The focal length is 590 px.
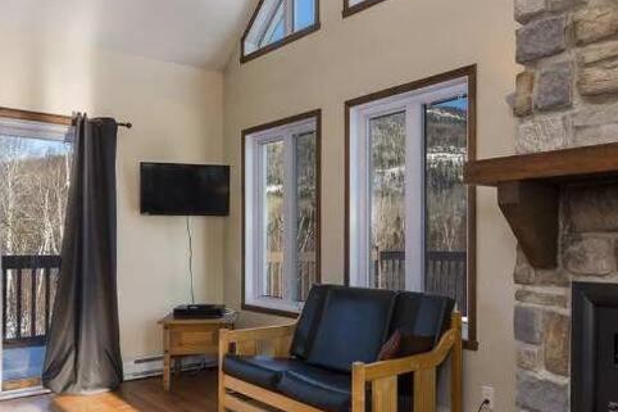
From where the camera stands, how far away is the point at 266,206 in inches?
202

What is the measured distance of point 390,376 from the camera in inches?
110

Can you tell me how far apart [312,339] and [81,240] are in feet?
6.67

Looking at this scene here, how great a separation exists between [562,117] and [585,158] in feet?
1.31

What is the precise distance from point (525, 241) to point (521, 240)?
0.05ft

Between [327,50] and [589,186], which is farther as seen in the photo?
[327,50]

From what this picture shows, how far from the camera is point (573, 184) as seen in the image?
207cm

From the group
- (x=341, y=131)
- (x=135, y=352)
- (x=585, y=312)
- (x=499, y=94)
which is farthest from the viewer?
(x=135, y=352)

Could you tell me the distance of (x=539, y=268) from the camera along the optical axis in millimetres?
2154

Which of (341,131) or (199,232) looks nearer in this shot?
(341,131)

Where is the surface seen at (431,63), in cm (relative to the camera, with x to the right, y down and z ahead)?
(73, -83, 347)

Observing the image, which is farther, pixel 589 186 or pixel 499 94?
pixel 499 94

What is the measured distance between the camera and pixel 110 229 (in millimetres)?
4658

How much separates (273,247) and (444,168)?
1974mm

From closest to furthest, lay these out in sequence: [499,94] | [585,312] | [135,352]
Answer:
1. [585,312]
2. [499,94]
3. [135,352]

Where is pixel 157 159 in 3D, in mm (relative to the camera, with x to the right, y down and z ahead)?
(-1303, -388, 5132)

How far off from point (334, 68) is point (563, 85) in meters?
2.33

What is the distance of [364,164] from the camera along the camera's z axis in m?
4.07

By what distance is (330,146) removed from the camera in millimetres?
4230

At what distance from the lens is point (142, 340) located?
496 cm

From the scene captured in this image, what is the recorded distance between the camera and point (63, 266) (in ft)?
14.9

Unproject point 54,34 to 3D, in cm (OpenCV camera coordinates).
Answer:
(-195, -131, 465)

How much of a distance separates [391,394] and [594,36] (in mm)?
1795
